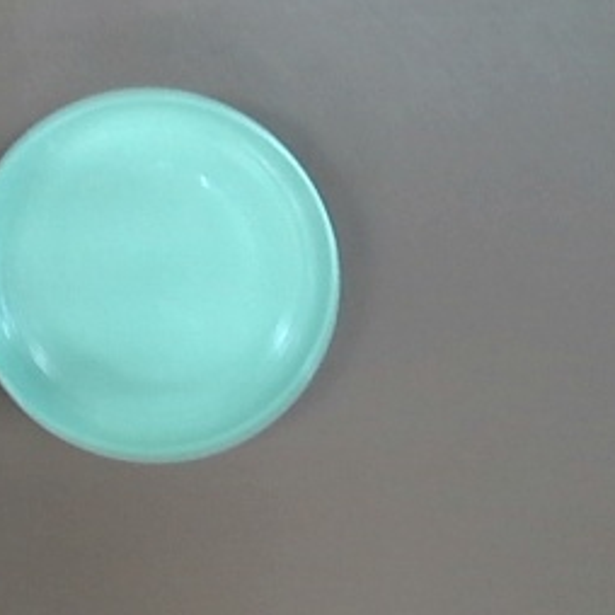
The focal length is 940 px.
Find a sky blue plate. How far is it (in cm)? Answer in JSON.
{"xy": [151, 248], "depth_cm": 51.2}
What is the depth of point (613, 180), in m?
0.50
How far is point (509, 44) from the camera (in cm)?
48.2
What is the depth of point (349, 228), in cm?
51.0
